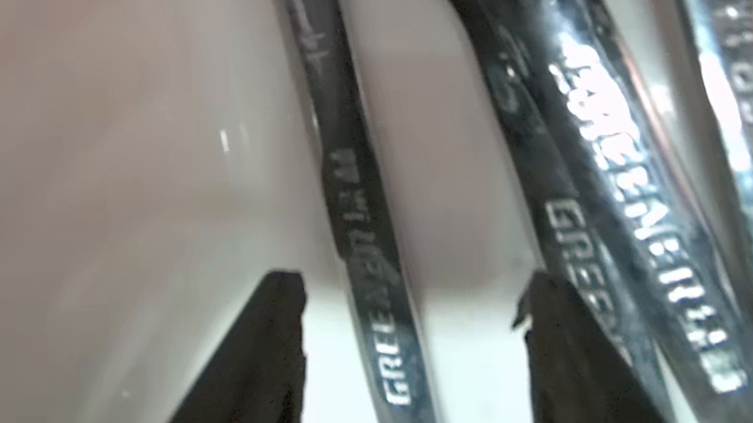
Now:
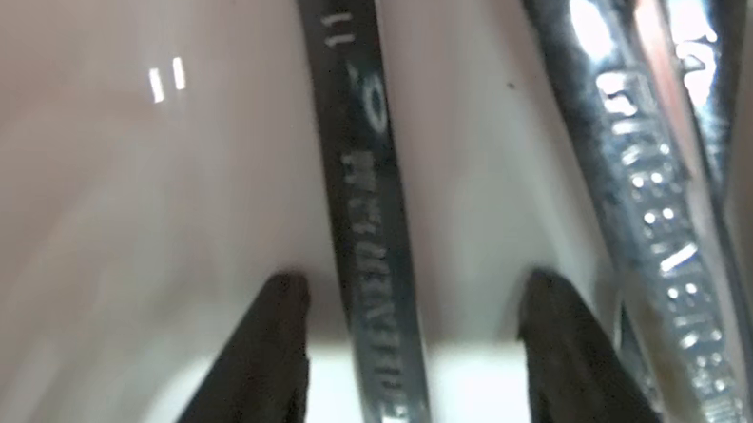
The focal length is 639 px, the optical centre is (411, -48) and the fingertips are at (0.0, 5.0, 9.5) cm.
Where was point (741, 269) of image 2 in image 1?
[712, 224]
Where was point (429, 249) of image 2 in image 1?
[427, 235]
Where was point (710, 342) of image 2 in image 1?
[696, 296]
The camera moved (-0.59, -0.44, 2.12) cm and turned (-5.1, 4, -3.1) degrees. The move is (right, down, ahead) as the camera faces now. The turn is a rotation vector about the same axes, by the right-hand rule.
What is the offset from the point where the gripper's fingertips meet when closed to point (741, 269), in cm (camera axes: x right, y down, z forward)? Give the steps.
In image 1: (712, 224)
Lens distortion: small
With the camera's turn undone = (712, 224) rotated by (5.1, -4, 3.1) degrees = (638, 166)
Parallax in x = 638 - 741 = -103 px
Pixels from centre = 638 - 411 = 227 px
Depth = (focal length × move right - pixels from centre × move ahead) / parallax = (639 × (-0.59) - 227 × 2.12) / (-103) = (-377.01 - 481.24) / (-103) = -858.25 / (-103) = 8.3 cm
Right of the camera ≈ 4.3 cm
Down from the camera ≈ 3.9 cm
Offset = (right, down, depth) - fingertips = (4.3, 3.9, 8.3) - (0.0, 5.0, 9.5) = (4.3, -1.1, -1.2) cm
Would closing now pinch that exact spot? maybe
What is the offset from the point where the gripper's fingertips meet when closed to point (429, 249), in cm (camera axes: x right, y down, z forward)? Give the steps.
In image 1: (427, 235)
Lens distortion: small
With the camera's turn undone = (427, 235) rotated by (5.1, -4, 3.1) degrees = (369, 169)
Parallax in y = 169 - 249 = -80 px
Pixels from centre = 169 - (-48) = 217 px
Depth = (focal length × move down - pixels from centre × move ahead) / parallax = (639 × (-0.44) - 217 × 2.12) / (-80) = (-281.16 - 460.04) / (-80) = -741.2 / (-80) = 9.3 cm
Right of the camera ≈ 0.3 cm
Down from the camera ≈ 4.0 cm
Offset = (right, down, depth) - fingertips = (0.3, 4.0, 9.3) - (0.0, 5.0, 9.5) = (0.3, -1.0, -0.2) cm
Would closing now pinch that exact spot? maybe
